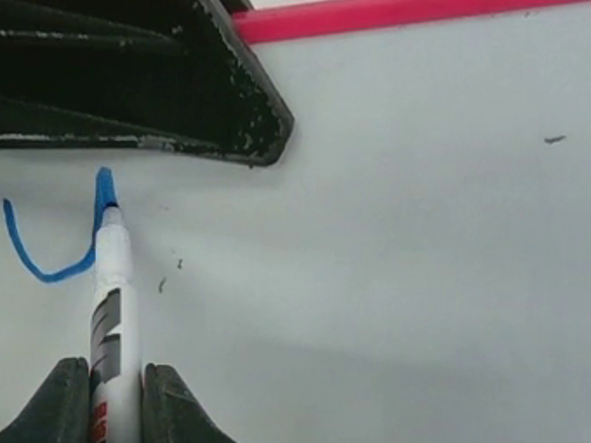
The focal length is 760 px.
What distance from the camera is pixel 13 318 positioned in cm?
19.4

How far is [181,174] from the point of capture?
17.9cm

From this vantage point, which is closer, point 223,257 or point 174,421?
point 174,421

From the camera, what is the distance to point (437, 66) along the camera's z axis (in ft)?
0.557

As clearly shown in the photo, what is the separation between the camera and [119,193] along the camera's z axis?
0.590 ft

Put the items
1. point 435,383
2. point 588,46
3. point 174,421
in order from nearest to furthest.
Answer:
point 174,421, point 588,46, point 435,383

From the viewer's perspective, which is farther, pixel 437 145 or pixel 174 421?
pixel 437 145

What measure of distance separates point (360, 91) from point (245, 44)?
0.027 m

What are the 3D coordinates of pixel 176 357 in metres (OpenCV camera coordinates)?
(-0.033, 0.037, 0.205)

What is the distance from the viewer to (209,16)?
0.149 metres

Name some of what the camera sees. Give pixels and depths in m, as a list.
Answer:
- blue stroke (53,278): 0.189 m
- marker (108,306): 0.147 m
- whiteboard (529,219): 0.192 m

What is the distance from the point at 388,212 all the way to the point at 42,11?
0.302 ft

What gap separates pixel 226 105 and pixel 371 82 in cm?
3.1

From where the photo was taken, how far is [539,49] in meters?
0.170

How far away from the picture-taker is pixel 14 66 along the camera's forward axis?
14.4cm

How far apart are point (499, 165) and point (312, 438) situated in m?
0.094

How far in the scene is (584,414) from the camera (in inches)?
9.05

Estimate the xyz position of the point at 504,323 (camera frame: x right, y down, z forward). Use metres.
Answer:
(0.053, 0.027, 0.209)
